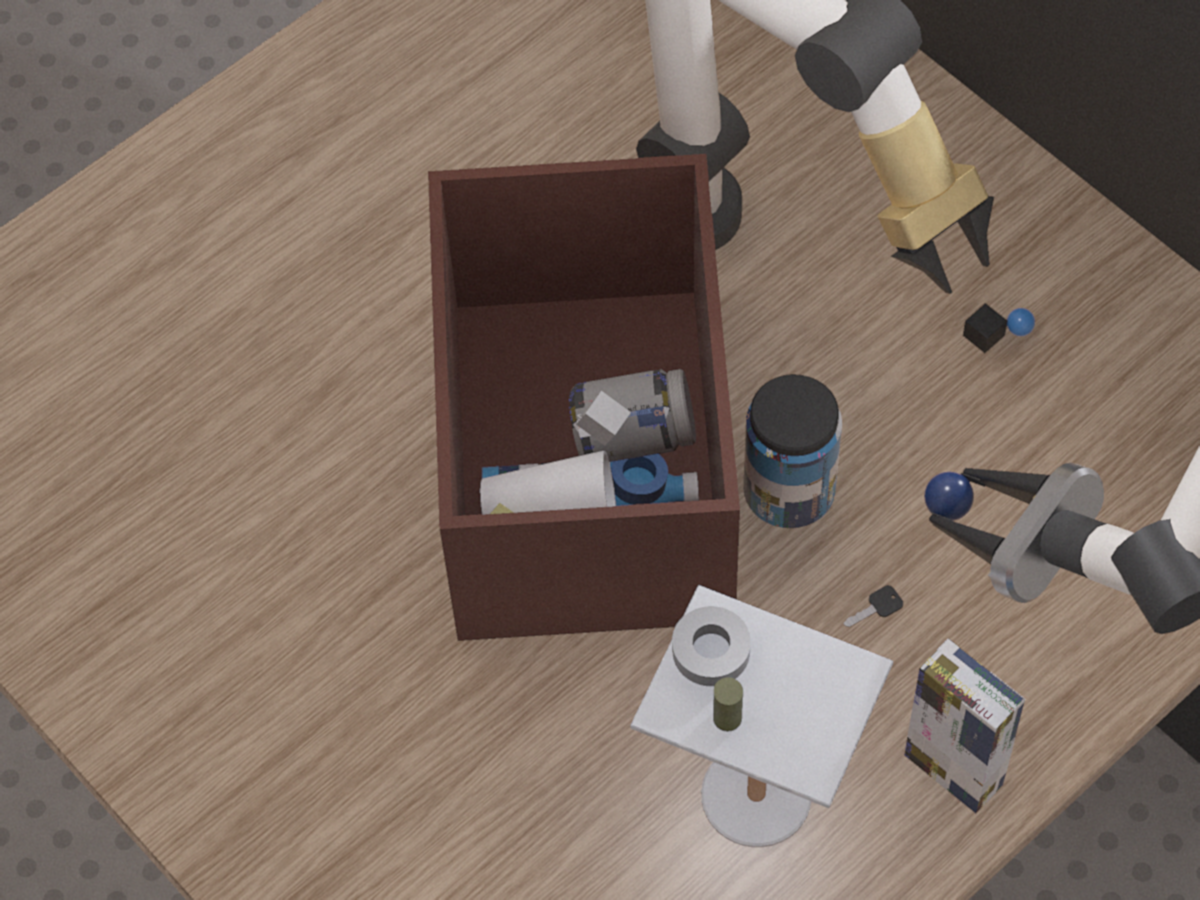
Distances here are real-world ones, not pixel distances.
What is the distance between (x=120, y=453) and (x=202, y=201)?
304mm

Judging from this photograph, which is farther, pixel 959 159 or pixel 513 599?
pixel 959 159

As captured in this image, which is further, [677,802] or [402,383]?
[402,383]

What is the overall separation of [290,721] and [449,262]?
18.26 inches

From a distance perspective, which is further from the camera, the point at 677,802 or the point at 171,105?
the point at 171,105

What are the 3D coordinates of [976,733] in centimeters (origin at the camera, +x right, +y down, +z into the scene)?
(32.0, 24.1, 231.4)

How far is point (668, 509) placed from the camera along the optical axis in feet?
7.71

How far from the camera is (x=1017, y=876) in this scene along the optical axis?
3.36 m

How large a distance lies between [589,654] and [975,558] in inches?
14.82

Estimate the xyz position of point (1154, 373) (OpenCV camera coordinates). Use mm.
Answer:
(543, -75, 2664)

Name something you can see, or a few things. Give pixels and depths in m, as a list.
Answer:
- ball [1020,322]: 2.667 m

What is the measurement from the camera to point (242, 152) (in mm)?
2827

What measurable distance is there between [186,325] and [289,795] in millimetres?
524

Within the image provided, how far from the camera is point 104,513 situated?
261.6cm

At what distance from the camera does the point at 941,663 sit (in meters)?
2.31

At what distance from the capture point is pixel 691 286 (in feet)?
8.89

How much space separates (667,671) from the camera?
2272 mm

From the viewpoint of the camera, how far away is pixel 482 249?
8.640 feet
